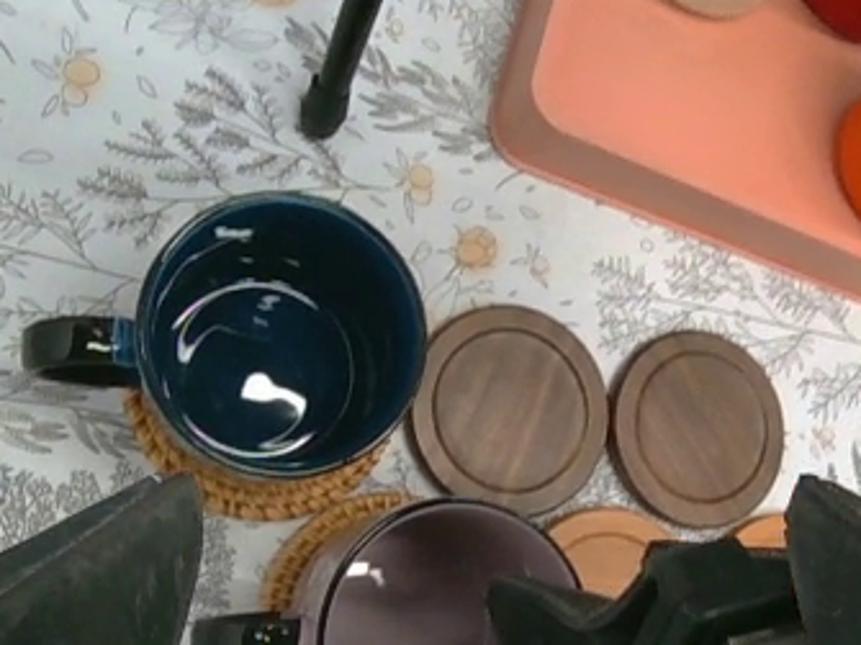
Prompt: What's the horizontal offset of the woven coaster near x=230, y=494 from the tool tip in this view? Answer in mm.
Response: Left 103 mm.

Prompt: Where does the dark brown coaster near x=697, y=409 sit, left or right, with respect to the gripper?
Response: Right.

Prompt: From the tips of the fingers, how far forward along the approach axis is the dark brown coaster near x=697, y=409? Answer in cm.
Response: Roughly 20.0 cm.

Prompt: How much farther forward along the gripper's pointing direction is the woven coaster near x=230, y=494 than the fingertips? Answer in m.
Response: Roughly 0.128 m.

